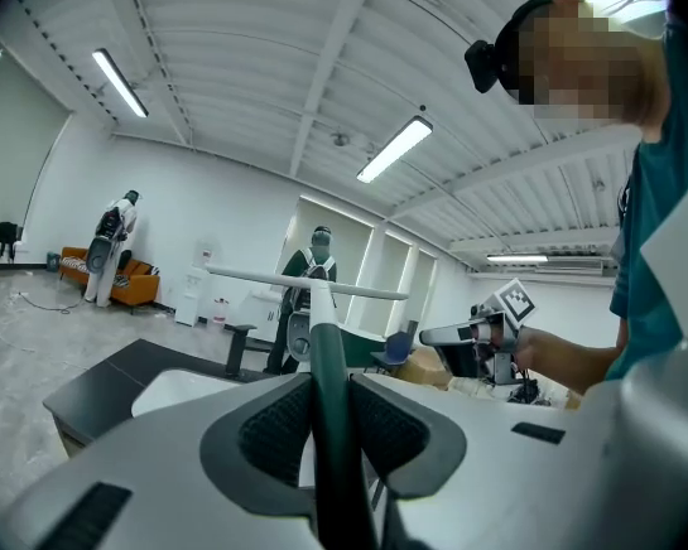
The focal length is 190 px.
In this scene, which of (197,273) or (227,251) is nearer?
(197,273)

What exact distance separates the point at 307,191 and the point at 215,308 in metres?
2.567

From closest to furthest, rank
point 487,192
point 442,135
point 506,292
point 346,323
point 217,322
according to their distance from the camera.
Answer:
point 506,292 → point 442,135 → point 487,192 → point 217,322 → point 346,323

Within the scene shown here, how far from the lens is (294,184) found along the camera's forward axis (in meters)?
3.230

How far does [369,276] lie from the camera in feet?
12.484

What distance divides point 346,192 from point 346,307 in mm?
2182

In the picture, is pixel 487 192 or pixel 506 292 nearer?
pixel 506 292

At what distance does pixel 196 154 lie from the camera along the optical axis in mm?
2529

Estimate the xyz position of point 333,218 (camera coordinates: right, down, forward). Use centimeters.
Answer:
(-19.0, -108.3, 358.1)

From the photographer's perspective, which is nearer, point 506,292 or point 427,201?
point 506,292

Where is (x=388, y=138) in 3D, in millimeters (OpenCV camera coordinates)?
(515, -1574, 1906)

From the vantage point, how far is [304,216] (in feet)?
11.060

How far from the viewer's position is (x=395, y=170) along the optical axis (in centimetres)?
250.2

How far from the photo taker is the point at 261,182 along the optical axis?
9.846 feet

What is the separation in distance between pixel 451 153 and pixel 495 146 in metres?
0.497

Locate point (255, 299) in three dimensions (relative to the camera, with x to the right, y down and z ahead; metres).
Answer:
(-1.257, 0.349, 2.543)

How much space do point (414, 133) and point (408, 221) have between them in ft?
8.204

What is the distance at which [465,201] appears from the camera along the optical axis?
2.583 meters

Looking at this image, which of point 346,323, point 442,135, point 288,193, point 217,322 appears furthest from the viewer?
point 346,323

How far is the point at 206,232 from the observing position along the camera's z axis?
2694 millimetres

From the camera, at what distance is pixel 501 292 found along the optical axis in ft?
0.847

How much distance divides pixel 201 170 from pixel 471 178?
412.2 centimetres

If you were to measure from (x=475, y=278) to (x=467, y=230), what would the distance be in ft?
6.548
